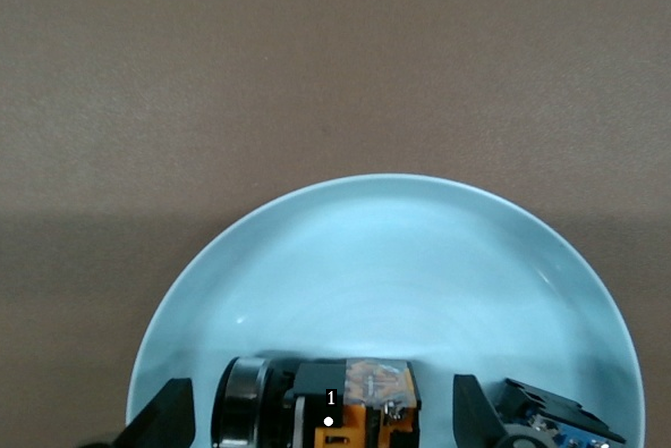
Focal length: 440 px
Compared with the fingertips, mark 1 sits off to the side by 0.2 cm right.
